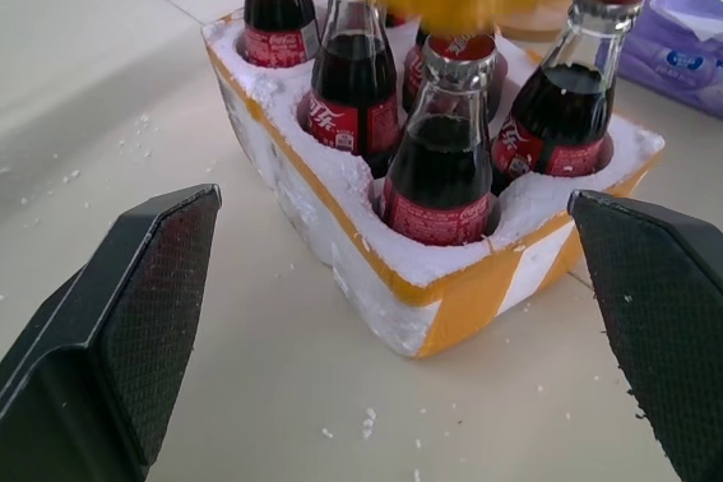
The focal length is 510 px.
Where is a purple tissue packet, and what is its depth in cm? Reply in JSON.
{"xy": [680, 46], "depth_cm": 41.7}
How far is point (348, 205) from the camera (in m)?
0.237
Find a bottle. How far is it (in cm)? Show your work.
Location: (552, 131)
Endpoints: (529, 78), (612, 102)
Size in pixels = sqrt((612 - 529)**2 + (102 - 78)**2) = 86 px
True size ~ 3.9 cm
Depth = focal length * true size / size in pixels = 510 * 3.9 / 86 = 23.1 cm
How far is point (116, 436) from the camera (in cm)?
6.3
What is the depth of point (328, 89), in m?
0.263
